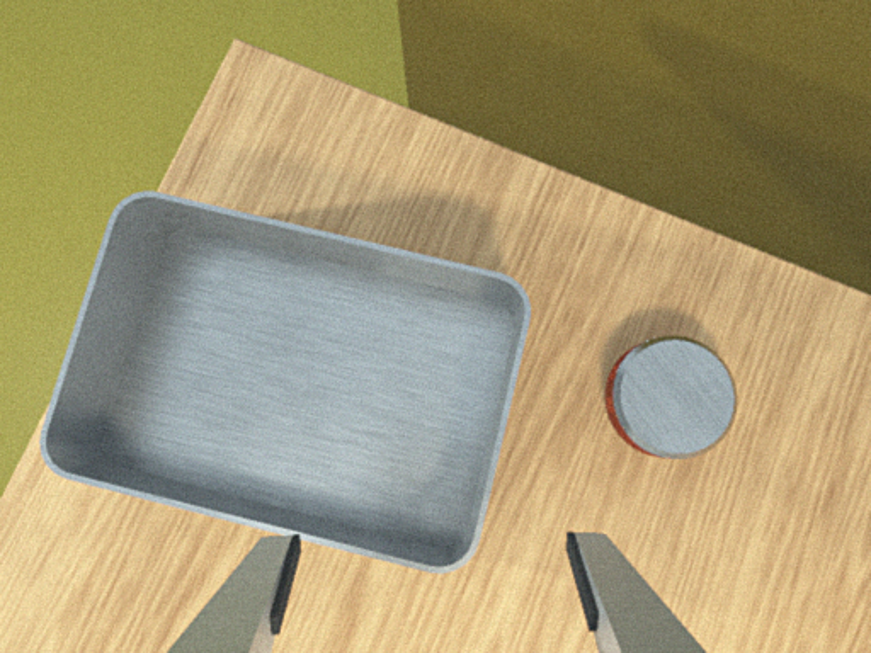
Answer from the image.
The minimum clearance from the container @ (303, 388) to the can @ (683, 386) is 7 centimeters.
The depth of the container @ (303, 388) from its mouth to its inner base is 7 centimeters.
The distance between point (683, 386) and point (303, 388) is 27 centimeters.
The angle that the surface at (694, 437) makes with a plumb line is 90°.
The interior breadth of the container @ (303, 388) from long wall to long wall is 18 centimeters.
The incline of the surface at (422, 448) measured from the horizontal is 0°.
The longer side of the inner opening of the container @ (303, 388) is 27 centimeters.
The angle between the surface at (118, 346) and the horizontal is 90°.
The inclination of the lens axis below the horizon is 82°.
